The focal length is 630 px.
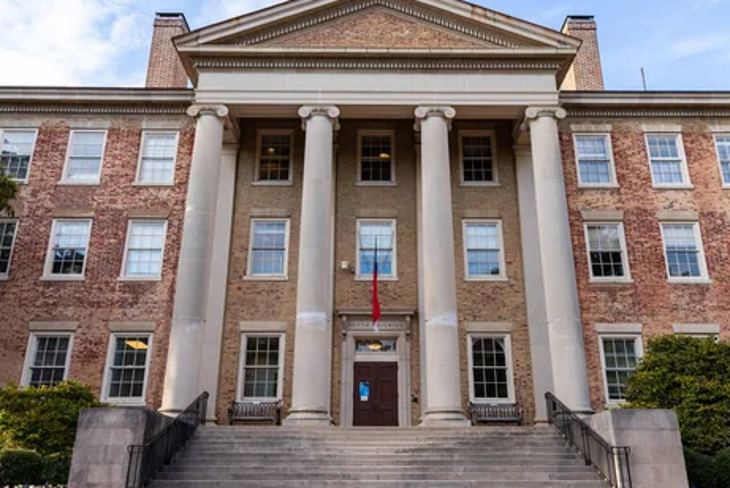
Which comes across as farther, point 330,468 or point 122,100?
point 122,100

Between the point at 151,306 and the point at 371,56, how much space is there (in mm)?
11306

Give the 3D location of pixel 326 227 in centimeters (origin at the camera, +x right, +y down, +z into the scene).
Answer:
(-120, -53, 1996)

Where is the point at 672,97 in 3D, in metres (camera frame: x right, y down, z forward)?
(11.56, -5.52, 23.48)

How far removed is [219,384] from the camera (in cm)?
2116

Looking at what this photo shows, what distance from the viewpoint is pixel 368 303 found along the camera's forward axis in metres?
22.1

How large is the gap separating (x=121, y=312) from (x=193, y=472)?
29.0 feet

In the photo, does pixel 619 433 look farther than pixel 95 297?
No

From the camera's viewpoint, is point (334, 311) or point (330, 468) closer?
point (330, 468)

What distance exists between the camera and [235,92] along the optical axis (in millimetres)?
21494

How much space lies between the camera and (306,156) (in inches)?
819

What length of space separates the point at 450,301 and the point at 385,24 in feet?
33.7

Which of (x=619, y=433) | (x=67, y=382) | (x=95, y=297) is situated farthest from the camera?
(x=95, y=297)

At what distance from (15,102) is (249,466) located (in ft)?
56.7

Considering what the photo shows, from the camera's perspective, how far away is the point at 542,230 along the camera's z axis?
65.6 ft

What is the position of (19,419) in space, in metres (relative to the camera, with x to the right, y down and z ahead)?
(-8.94, 4.52, 16.65)

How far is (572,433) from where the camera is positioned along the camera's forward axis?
16114 millimetres

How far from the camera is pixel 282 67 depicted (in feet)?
71.1

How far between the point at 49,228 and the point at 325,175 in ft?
33.3

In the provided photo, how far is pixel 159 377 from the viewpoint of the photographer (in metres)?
20.8

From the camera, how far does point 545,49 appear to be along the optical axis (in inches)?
841

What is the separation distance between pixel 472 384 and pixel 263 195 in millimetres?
10020

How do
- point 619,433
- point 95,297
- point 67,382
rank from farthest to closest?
point 95,297 → point 67,382 → point 619,433
